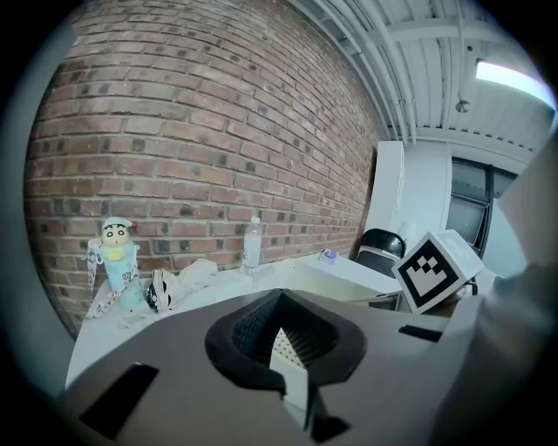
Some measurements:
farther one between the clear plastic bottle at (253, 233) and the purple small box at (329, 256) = The purple small box
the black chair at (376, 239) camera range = 1108 mm
